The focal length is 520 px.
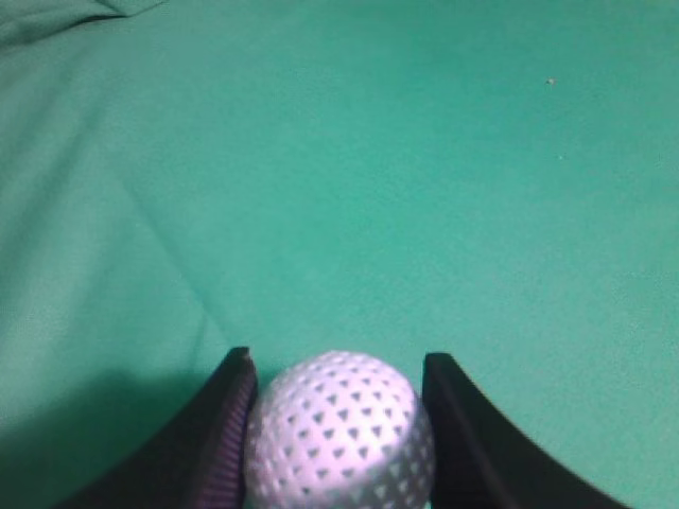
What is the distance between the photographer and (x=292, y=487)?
91 millimetres

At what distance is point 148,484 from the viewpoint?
6.7cm

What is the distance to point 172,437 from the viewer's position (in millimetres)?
79

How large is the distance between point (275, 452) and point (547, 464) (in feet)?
0.15

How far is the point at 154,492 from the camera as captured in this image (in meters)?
0.07

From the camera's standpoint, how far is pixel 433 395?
3.98 inches

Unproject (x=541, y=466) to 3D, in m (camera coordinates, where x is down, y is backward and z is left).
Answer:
(0.032, -0.074, -0.028)

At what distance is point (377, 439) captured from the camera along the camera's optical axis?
0.314ft

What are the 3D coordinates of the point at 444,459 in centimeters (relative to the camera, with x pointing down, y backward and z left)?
(4.0, -9.3, -1.8)

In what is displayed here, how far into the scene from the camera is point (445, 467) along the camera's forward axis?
3.63 inches

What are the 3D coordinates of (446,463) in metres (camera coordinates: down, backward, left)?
(0.040, -0.091, -0.018)

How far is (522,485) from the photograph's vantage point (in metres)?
0.07

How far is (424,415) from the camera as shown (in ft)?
0.33
